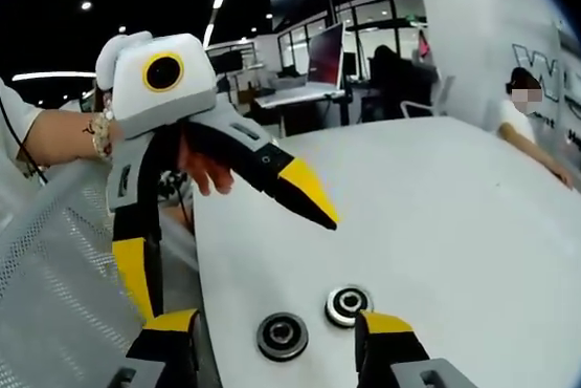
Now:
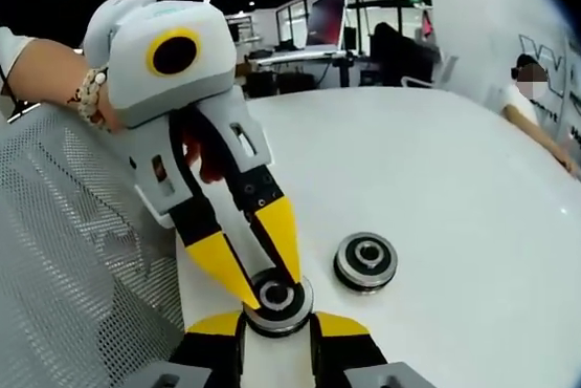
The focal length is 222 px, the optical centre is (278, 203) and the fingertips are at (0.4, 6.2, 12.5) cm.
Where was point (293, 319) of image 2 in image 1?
[293, 348]
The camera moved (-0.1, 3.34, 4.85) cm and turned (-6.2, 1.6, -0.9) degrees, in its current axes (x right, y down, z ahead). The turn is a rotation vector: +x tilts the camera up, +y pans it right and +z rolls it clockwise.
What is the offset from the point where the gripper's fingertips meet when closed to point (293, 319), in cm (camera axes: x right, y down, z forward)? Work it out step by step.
Match in image 1: (293, 348)
Lens distortion: too large to triangulate
Depth by eye ≈ 10.9 cm
Right of the camera ≈ 0.8 cm
Down from the camera ≈ 6.3 cm
From the fingertips = (right, down, depth) − fingertips = (0.8, 6.3, 10.9) − (0.4, 6.2, 12.5) = (0.4, 0.1, -1.6) cm
Between the fingers? yes
